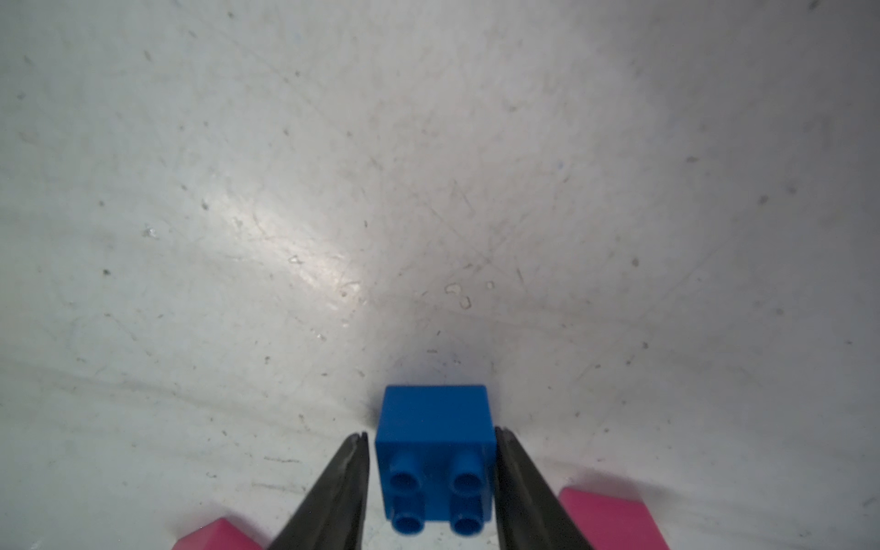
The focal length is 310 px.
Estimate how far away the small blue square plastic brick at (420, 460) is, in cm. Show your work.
True span ~ 3.0 cm
Endpoints: (376, 460), (494, 460)
Span in the image = 494 - 376 = 118 px
Distance from the camera = focal length * true span / span in the image = 310 * 3.0 / 118 = 7.9 cm
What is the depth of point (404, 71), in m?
0.07
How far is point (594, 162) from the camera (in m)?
0.07
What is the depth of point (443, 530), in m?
0.12
